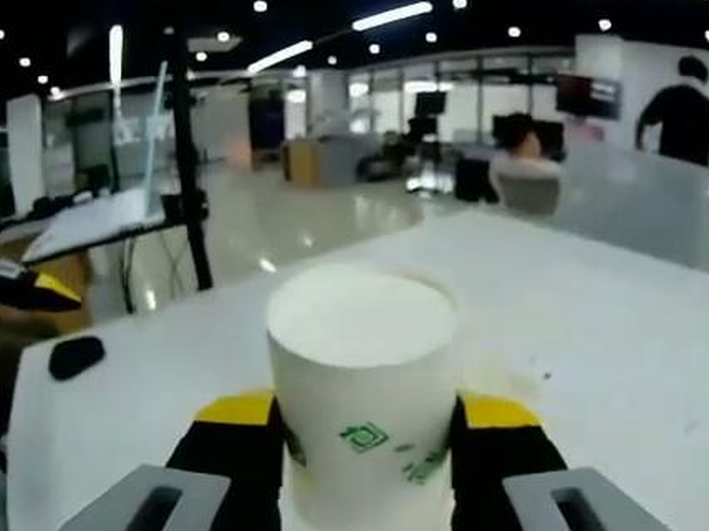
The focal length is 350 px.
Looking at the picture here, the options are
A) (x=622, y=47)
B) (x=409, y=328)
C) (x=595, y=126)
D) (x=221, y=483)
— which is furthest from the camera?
(x=622, y=47)

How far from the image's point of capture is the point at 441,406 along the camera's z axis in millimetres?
84

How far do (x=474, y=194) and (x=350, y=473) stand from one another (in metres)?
4.55

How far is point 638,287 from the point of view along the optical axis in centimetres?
52.7

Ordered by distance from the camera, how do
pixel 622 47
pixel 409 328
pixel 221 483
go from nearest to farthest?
pixel 221 483
pixel 409 328
pixel 622 47

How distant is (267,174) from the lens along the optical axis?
5340 millimetres

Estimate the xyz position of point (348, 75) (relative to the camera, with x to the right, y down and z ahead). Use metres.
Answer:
(-0.112, -3.136, 5.206)

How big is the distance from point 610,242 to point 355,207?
12.425ft

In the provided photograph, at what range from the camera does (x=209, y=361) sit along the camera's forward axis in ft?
1.35

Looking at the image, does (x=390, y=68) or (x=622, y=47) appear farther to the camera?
(x=390, y=68)

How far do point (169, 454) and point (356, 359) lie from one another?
314mm

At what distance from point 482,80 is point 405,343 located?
227.95 inches

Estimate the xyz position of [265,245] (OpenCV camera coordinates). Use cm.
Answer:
(-86.9, -18.8, 337.6)

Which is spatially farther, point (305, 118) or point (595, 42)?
point (305, 118)

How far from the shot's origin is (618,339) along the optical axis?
1.297 ft

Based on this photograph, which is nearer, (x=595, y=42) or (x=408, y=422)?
(x=408, y=422)

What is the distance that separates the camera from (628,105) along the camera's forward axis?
10.142 ft

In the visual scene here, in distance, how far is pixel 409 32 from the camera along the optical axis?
474.5 centimetres

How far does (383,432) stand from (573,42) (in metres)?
5.60

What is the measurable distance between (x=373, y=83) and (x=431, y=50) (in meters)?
1.12

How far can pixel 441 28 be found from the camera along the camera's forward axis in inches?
180.62

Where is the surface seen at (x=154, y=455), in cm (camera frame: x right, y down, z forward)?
(-19.3, 18.8, 26.5)

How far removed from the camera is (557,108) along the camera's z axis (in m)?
2.23
